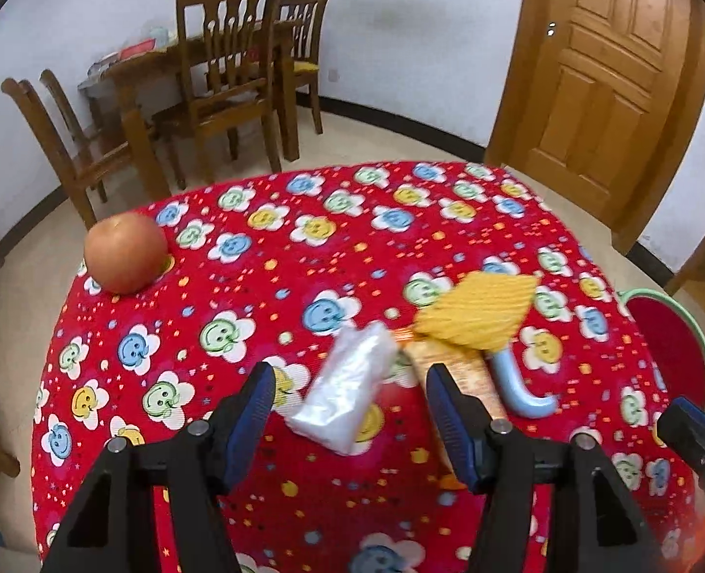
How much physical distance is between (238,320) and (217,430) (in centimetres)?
12.9

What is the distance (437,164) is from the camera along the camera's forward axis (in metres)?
0.34

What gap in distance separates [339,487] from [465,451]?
0.09 m

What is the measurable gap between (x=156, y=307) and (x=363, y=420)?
0.17 metres

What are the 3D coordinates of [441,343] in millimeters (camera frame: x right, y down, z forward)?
(52, 33, 169)

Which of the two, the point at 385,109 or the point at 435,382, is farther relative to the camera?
the point at 385,109

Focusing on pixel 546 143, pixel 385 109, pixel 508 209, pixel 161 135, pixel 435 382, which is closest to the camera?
pixel 435 382

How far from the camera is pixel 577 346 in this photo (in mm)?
185

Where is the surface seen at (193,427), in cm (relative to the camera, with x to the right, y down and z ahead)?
(-4.6, 4.0, 7.1)

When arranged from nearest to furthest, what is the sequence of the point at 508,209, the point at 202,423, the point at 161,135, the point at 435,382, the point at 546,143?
the point at 202,423, the point at 435,382, the point at 508,209, the point at 161,135, the point at 546,143

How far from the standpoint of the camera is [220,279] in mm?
217

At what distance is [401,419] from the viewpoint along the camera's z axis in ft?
0.51

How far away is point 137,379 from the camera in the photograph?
16.0 cm

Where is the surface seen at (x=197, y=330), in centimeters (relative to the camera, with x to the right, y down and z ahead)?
(-10.7, 3.0, 18.7)

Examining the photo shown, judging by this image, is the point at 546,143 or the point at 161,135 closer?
the point at 161,135

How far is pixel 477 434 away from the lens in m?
0.07

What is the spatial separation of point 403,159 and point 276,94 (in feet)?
2.42

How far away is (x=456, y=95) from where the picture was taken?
4.349 feet

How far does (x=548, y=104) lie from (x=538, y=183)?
1.613ft

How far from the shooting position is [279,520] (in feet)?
0.39

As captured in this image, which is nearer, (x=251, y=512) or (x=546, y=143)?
(x=251, y=512)

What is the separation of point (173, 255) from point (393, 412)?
0.22 metres

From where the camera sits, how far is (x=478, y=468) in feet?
0.20
